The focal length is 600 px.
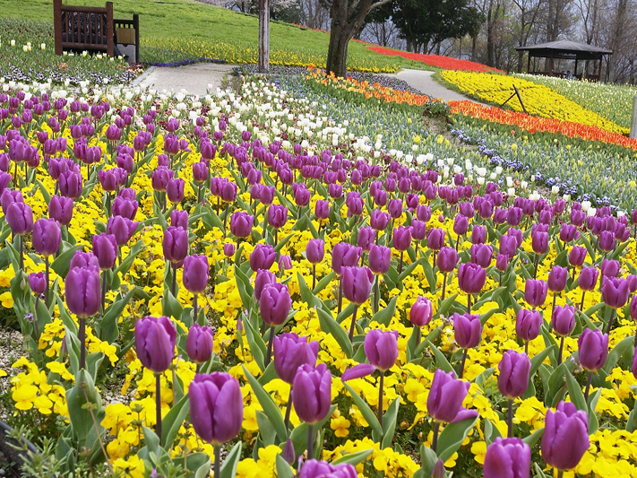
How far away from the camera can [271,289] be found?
1892mm

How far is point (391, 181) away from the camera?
4672 millimetres

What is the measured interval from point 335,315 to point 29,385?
1.43 m

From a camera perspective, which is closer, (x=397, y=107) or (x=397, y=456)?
(x=397, y=456)

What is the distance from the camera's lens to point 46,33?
20843 millimetres

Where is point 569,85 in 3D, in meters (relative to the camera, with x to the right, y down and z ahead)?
(11.94, -7.29, 28.60)

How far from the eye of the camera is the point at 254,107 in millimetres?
9774

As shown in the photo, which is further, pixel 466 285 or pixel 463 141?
pixel 463 141

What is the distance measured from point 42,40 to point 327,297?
59.2 ft

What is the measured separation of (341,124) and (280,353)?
831 centimetres

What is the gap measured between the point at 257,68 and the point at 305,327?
1612cm

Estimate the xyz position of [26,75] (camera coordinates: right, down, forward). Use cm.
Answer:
(-561, -313, 1147)

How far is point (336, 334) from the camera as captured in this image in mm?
2333

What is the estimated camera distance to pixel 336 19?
17.1 metres

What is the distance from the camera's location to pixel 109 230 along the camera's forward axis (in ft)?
8.51

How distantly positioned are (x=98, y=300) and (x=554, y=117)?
67.6 feet

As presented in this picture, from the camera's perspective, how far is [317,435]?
180cm

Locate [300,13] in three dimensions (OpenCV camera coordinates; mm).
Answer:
(-1664, -20872, 55615)

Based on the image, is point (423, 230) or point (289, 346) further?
point (423, 230)

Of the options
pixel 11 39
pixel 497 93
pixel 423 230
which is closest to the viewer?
pixel 423 230

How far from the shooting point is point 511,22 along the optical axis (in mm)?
63482

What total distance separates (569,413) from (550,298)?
7.92 ft

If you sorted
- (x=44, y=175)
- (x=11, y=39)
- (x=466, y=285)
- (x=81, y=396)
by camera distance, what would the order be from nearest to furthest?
(x=81, y=396) < (x=466, y=285) < (x=44, y=175) < (x=11, y=39)
